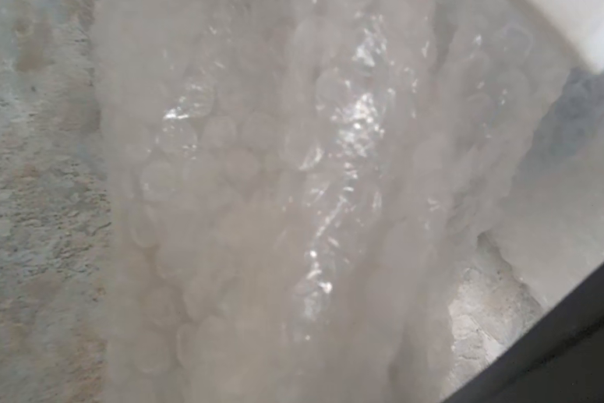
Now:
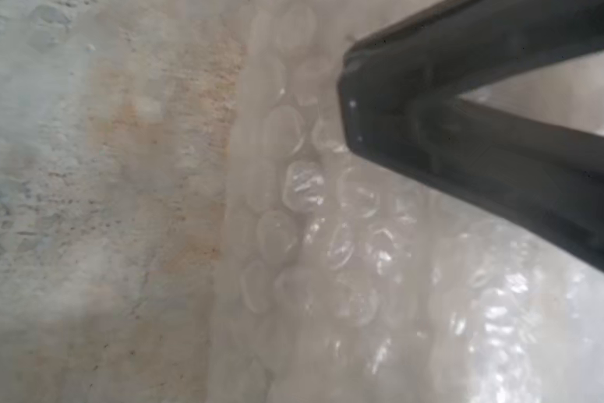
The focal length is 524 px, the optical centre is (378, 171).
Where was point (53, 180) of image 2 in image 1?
out of view
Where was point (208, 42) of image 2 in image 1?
[65, 359]
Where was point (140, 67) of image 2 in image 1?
out of view
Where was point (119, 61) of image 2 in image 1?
out of view
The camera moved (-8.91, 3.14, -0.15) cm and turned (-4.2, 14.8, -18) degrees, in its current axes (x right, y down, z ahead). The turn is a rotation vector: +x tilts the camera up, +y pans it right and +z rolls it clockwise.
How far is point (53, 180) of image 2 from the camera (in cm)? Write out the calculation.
Same point in image 1: out of view, so can't triangulate
Estimated depth: about 9.8 cm
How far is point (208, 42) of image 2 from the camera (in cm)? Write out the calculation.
Same point in image 1: (65, 359)
Lens distortion: small, but non-square pixels can throw off triangulation
Estimated depth: about 11.8 cm
